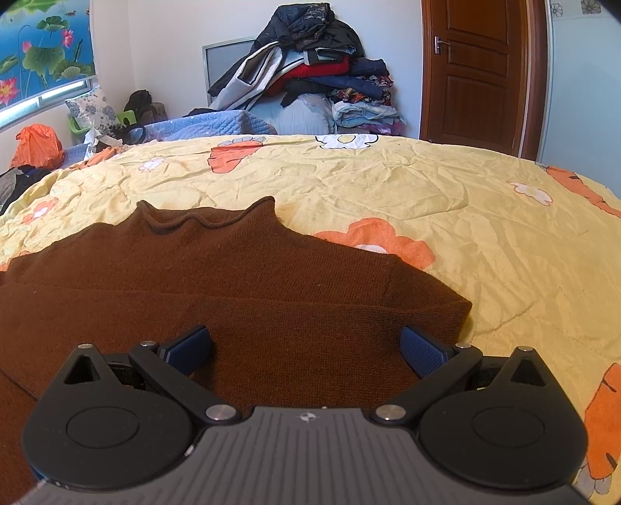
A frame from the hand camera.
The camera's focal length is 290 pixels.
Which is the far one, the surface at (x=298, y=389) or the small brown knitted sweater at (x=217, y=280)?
the small brown knitted sweater at (x=217, y=280)
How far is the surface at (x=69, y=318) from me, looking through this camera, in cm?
about 15.6 cm
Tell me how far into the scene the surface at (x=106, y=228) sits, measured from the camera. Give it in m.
about 0.250 m
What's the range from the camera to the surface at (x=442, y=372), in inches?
about 2.8 in
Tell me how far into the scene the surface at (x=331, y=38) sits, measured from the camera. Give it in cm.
about 136.2 cm
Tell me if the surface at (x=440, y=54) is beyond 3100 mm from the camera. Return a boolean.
false
